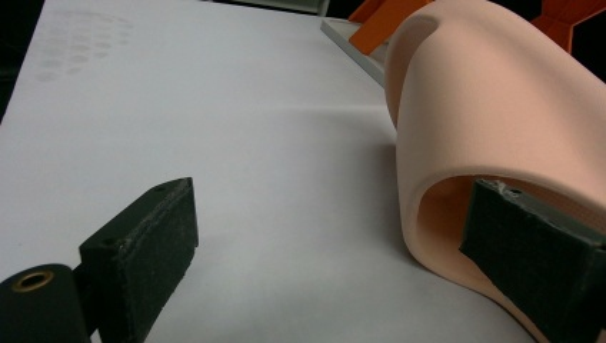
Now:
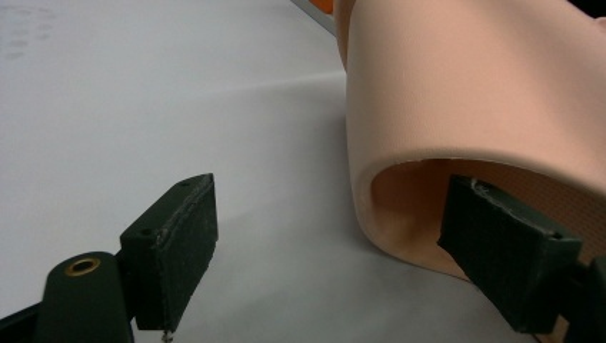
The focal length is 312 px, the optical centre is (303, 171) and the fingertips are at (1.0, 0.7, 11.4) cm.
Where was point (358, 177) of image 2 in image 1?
[415, 186]
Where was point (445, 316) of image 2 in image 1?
[466, 327]
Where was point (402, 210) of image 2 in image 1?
[442, 229]
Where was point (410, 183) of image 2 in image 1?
[455, 201]
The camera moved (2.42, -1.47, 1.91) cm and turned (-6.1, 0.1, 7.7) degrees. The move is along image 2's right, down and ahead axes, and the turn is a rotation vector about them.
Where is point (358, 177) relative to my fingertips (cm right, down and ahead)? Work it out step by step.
Same point in image 1: (415, 186)
Lens distortion: small
Corrected for the turn = (415, 186) rotated by (6.1, -0.1, -7.7) degrees = (414, 138)
Shift in x = 414 - 358 = 56 px
Pixels from centre = 414 - 303 = 111 px
Depth = (focal length * move right - pixels from centre * move ahead) / shift = (312 * 2.42 - 111 * 1.91) / 56 = (755.04 - 212.01) / 56 = 543.03 / 56 = 9.7 cm
Right of the camera = (x - centre x) * depth / focal length = (358 - 303) * 9.7 / 312 = 1.7 cm
Down from the camera = (y - centre y) * depth / focal length = (177 - 171) * 9.7 / 312 = 0.2 cm
From the fingertips = (right, down, depth) - fingertips = (1.7, 0.2, 9.7) - (1.0, 0.7, 11.4) = (0.7, -0.5, -1.7) cm
Between the fingers? maybe
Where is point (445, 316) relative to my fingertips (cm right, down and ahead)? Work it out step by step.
Same point in image 1: (466, 327)
Lens distortion: small
Corrected for the turn = (466, 327) rotated by (6.1, -0.1, -7.7) degrees = (475, 266)
Shift in y = 266 - 316 = -50 px
Pixels from centre = 266 - 171 = 95 px
Depth = (focal length * move down - pixels from centre * move ahead) / shift = (312 * (-1.47) - 95 * 1.91) / (-50) = (-458.64 - 181.45) / (-50) = -640.09 / (-50) = 12.8 cm
Right of the camera = (x - centre x) * depth / focal length = (445 - 303) * 12.8 / 312 = 5.8 cm
Down from the camera = (y - centre y) * depth / focal length = (316 - 171) * 12.8 / 312 = 5.9 cm
From the fingertips = (right, down, depth) - fingertips = (5.8, 5.9, 12.8) - (1.0, 0.7, 11.4) = (4.8, 5.2, 1.4) cm
Between the fingers? no
